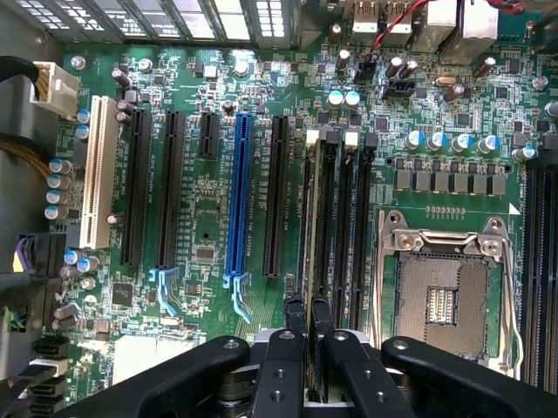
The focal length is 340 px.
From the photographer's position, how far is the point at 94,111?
7.46 inches

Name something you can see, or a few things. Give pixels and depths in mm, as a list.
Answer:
- motherboard [196,187]: 200 mm
- open processor socket [444,301]: 189 mm
- ram [306,235]: 194 mm

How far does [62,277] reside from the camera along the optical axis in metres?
0.197

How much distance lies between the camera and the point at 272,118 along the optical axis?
191mm

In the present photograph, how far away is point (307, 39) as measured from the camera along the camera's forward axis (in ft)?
0.656

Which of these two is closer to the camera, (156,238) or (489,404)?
(489,404)

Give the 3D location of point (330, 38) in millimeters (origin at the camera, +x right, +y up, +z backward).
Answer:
(30, 100, -196)

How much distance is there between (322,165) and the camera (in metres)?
0.194

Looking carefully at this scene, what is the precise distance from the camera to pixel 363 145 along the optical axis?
0.636 ft

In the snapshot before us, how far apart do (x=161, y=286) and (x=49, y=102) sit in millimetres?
116

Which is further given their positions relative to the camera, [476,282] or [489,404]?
[476,282]

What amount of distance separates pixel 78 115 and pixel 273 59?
0.118 metres

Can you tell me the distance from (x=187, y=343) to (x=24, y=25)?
19.8 centimetres

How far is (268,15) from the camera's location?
0.169 metres

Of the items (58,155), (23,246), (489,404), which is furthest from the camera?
(58,155)

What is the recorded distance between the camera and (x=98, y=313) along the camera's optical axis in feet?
0.659

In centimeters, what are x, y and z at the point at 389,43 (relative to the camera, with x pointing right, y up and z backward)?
(6.3, 9.6, -19.3)

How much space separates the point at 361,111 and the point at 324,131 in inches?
1.01
